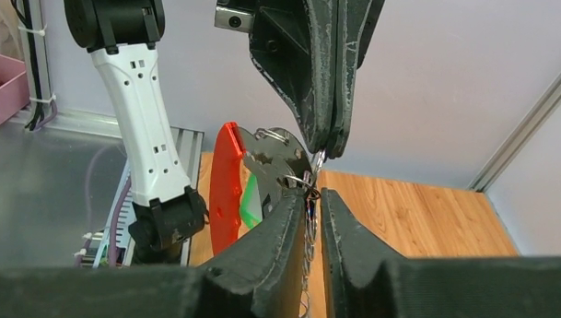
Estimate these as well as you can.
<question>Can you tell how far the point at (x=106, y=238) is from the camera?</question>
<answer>Depth: 62.5 centimeters.</answer>
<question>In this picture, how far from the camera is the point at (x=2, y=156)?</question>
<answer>Depth: 69.3 centimeters.</answer>
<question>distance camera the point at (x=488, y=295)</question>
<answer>Somewhere near 3.1 centimeters.</answer>
